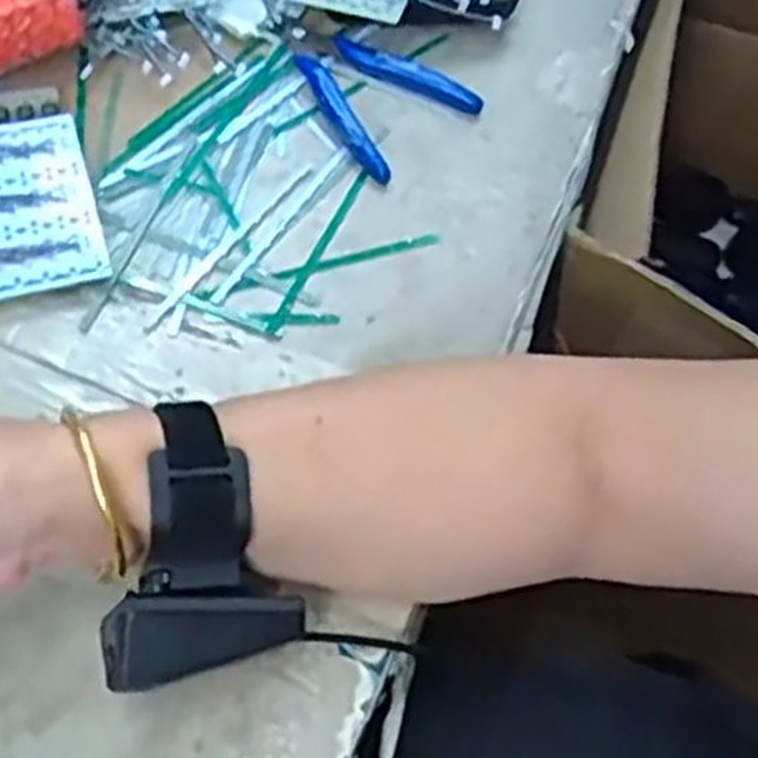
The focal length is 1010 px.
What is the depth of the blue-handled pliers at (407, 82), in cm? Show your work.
Edges: (294, 49), (390, 176)
Actual size parallel to the image plane ≈ 8.8 cm
Apparent size = √((390 − 294)² + (176 − 49)²) = 159 px
Distance from the camera = focal length × actual size / apparent size = 1010 × 8.8 / 159 = 55.9 cm
